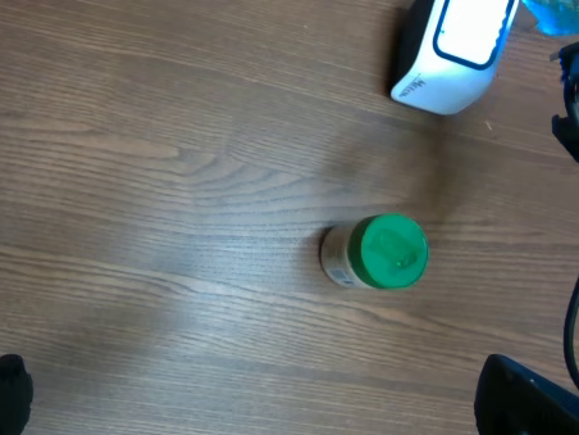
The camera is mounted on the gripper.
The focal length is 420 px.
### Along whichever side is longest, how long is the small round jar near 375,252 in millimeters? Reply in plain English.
The length of the small round jar near 375,252 is about 103mm.

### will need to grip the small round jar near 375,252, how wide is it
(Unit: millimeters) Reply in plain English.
The small round jar near 375,252 measures 61mm across.

